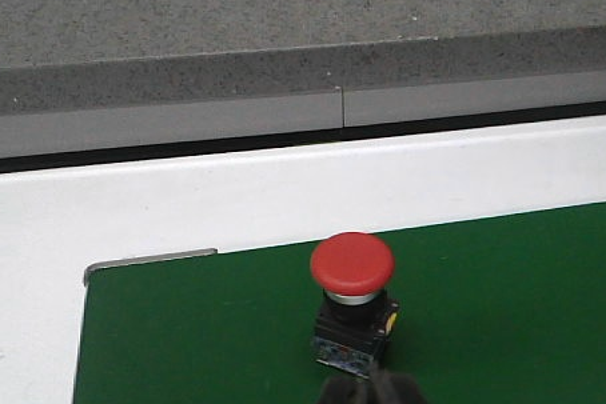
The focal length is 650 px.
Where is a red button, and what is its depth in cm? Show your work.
Pixel: (353, 264)
Edge pixels: (311, 264), (394, 264)
Size in pixels = 394 - 311 = 83 px
Actual size ≈ 3.8 cm
Depth = focal length * actual size / size in pixels = 650 * 3.8 / 83 = 29.8 cm
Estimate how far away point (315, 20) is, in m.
0.53
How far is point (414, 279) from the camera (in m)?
0.39
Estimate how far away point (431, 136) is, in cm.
58.8
